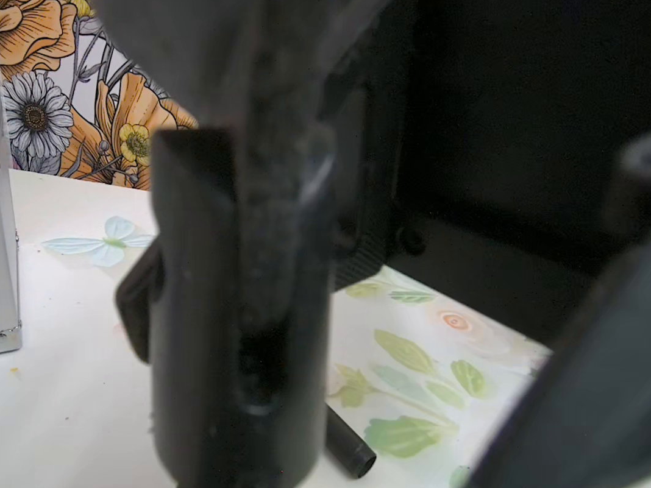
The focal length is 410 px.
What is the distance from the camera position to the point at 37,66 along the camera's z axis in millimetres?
556

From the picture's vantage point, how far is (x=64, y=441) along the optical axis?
0.185 meters

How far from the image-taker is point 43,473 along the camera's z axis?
168 mm

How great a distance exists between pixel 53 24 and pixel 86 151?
0.168 meters

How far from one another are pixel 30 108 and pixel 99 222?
308 millimetres

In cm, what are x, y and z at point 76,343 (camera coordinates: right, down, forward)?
(-17.1, 6.4, 24.9)

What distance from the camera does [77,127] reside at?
0.589 metres

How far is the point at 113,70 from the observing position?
564mm

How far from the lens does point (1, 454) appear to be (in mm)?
169

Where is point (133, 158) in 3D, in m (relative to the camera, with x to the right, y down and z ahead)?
(-0.306, -0.127, 0.609)

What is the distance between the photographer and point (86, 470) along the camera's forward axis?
0.175 m

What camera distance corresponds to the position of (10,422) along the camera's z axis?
0.185 meters

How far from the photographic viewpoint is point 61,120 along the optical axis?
1.918 ft

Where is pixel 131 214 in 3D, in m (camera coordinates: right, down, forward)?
(-0.237, -0.035, 0.464)
